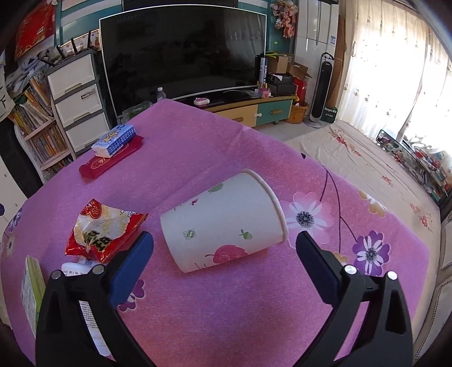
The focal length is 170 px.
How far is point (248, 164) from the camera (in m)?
0.229
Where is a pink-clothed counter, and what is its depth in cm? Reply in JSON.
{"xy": [226, 310], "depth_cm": 11.9}
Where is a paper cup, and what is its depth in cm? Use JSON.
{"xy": [226, 223], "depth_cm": 12.0}
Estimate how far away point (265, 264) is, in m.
0.148
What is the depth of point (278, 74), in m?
1.460
